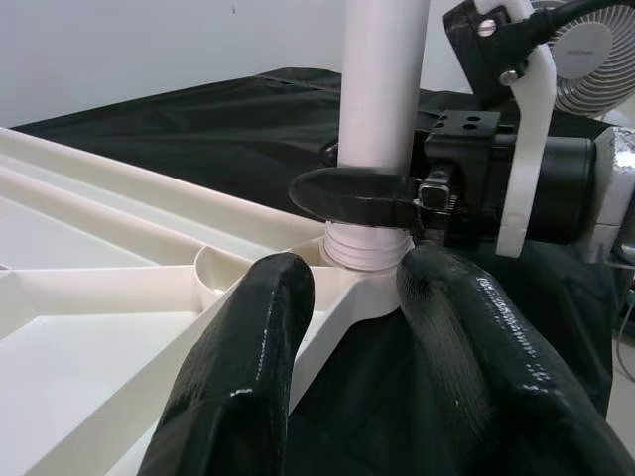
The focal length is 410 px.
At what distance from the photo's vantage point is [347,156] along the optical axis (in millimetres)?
185

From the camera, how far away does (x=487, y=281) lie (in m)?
0.072

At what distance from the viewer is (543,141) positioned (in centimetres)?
14.6

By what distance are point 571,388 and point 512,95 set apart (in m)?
0.118

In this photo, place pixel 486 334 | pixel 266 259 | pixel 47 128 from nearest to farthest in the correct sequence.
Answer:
pixel 486 334, pixel 266 259, pixel 47 128

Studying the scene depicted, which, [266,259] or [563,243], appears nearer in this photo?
[266,259]

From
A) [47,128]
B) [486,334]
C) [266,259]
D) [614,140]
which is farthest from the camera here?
[47,128]

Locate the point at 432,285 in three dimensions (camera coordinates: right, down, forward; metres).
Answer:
(0.022, 0.009, 0.078)

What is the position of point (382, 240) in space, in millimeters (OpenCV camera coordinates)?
(29, 2, 191)

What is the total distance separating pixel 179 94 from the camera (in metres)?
0.659

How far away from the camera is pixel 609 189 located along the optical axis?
14.5cm

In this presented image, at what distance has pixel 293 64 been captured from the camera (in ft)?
2.821

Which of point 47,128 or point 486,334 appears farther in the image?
point 47,128

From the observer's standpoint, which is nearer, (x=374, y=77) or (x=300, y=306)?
(x=300, y=306)

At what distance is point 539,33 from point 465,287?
0.349ft

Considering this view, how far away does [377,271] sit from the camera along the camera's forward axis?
200 mm

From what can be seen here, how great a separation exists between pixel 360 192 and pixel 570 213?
0.275 ft

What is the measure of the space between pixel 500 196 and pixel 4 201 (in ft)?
1.219

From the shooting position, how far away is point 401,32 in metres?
0.157

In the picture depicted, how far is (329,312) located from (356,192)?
0.183ft

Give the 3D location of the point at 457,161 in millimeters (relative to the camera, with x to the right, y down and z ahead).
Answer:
(57, -31, 166)

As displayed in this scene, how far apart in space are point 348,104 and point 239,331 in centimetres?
13.7

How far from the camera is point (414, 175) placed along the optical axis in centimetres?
19.1
